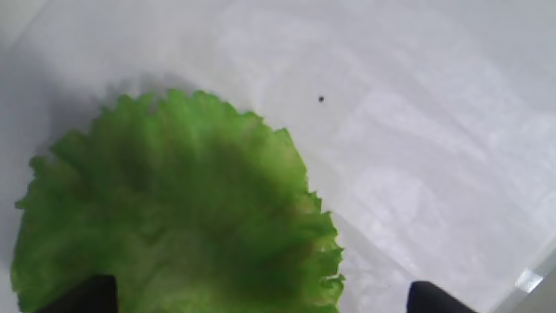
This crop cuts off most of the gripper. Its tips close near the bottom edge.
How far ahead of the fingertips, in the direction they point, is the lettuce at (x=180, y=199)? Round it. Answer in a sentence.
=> The along-axis distance from the fingertips to the lettuce at (x=180, y=199) works out to 4cm.
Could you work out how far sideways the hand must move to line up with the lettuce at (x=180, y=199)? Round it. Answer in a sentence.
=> The left/right displacement of the lettuce at (x=180, y=199) relative to the tool tip is 3cm to the left.
